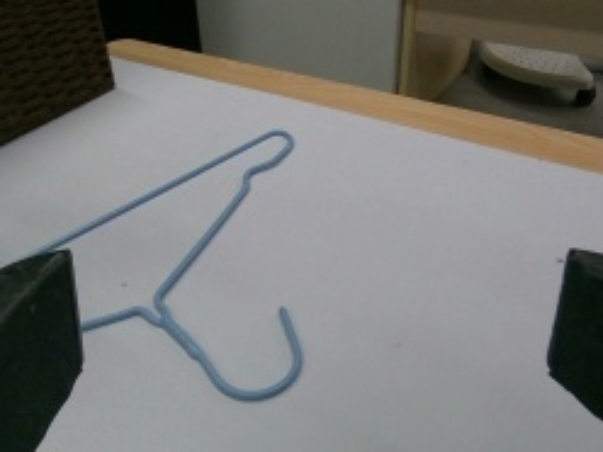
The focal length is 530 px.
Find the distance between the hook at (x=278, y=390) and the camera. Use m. 0.256 m
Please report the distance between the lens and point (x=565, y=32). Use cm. 128.4 cm
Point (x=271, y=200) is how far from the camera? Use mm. 386 mm
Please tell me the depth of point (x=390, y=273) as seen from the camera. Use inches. 12.6 in
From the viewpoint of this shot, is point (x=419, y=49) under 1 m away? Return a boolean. false
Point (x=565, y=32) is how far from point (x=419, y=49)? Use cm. 38.9 cm
